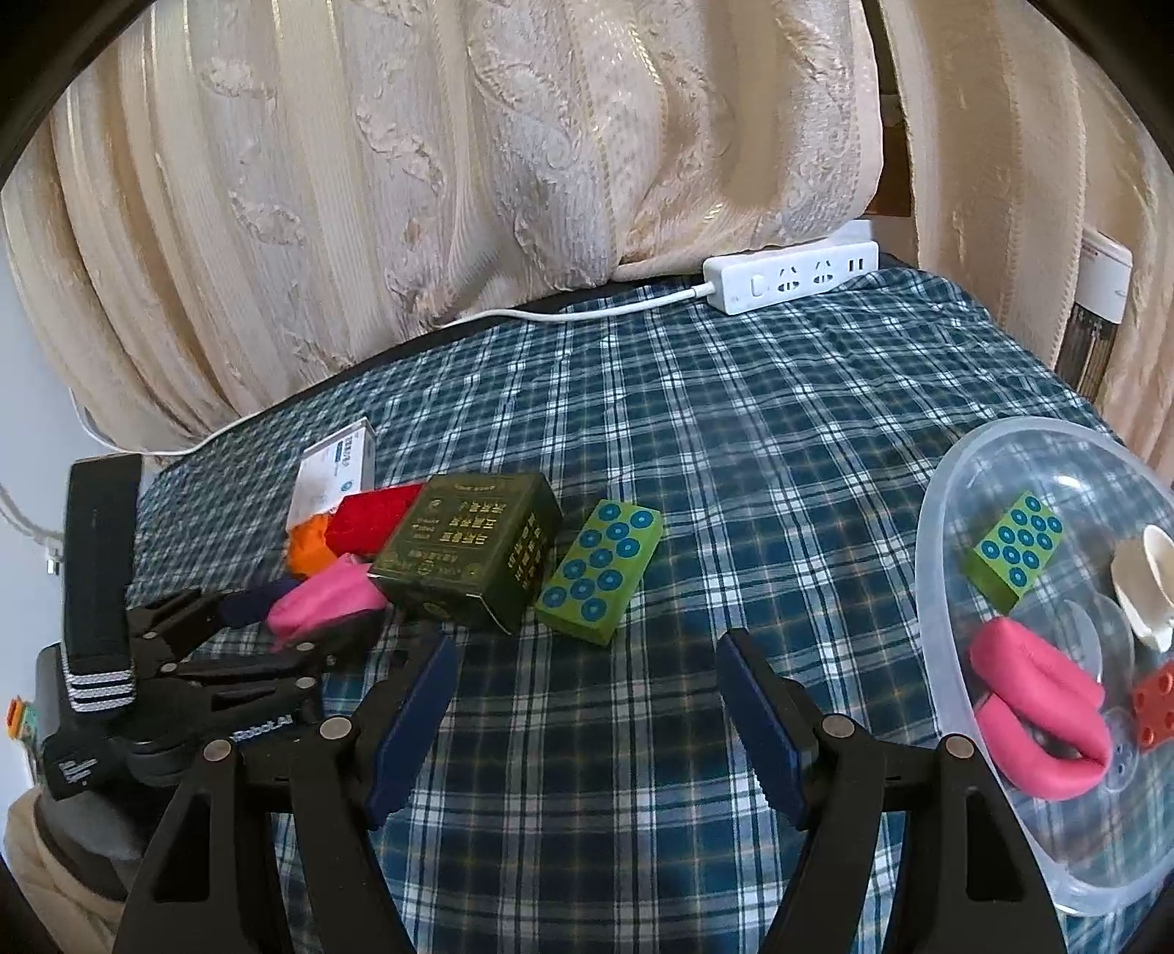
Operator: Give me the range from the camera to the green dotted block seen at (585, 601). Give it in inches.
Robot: In this image, the depth of the green dotted block seen at (585, 601) is roughly 6.6 inches.
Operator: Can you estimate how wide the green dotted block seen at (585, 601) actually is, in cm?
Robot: The green dotted block seen at (585, 601) is roughly 3.2 centimetres across.
